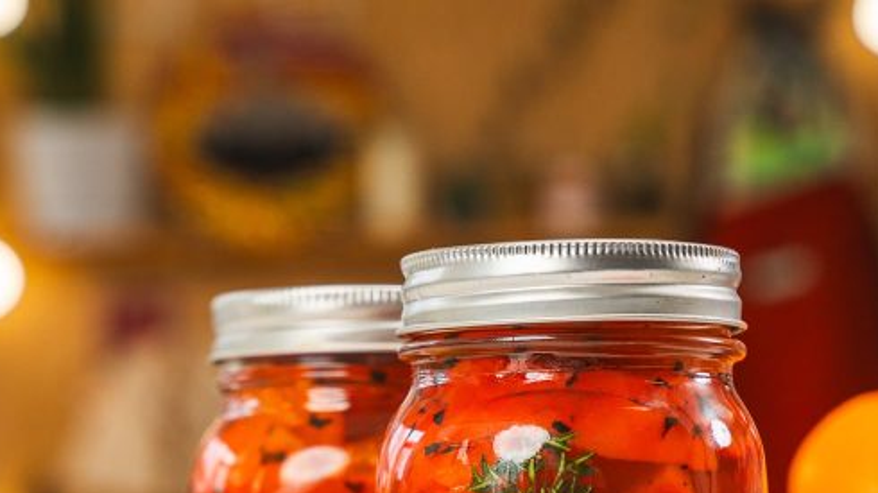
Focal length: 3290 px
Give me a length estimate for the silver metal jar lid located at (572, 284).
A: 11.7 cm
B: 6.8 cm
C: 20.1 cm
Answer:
B: 6.8 cm
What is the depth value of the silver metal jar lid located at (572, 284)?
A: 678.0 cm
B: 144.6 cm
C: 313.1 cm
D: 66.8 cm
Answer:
D: 66.8 cm
